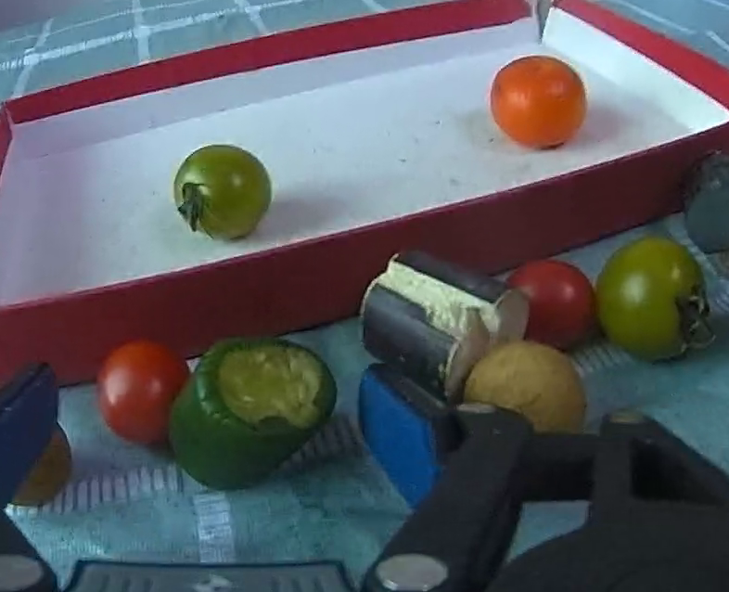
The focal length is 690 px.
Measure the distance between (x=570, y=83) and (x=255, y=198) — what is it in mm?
144

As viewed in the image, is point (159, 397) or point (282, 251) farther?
point (282, 251)

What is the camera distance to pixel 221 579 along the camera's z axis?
6.4 centimetres

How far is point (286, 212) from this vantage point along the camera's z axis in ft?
0.865

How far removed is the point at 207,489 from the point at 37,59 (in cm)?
43.6

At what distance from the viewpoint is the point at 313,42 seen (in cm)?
34.9

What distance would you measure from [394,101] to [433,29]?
0.212 feet

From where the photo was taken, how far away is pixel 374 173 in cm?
28.3

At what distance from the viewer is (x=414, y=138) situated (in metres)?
0.306

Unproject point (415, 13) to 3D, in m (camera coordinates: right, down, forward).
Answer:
(0.033, -0.154, 0.362)

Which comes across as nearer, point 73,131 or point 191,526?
point 191,526

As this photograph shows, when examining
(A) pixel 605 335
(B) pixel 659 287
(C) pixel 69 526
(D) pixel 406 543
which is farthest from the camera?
(A) pixel 605 335

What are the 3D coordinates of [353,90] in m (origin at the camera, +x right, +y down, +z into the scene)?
(-0.004, -0.107, 0.353)

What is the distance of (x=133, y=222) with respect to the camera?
0.264 metres

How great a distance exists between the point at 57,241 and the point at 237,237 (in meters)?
0.076

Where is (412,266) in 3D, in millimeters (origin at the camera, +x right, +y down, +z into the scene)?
(13, -7, 182)

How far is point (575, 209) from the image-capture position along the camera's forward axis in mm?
222

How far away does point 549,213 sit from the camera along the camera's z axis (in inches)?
8.60

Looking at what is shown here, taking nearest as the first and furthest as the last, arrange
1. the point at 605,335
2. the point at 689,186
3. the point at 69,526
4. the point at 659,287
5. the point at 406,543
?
the point at 406,543 → the point at 69,526 → the point at 659,287 → the point at 605,335 → the point at 689,186

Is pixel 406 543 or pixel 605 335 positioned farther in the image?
pixel 605 335

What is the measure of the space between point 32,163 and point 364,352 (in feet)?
0.694

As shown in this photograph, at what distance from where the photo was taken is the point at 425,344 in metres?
0.172

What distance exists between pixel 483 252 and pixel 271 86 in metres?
0.183
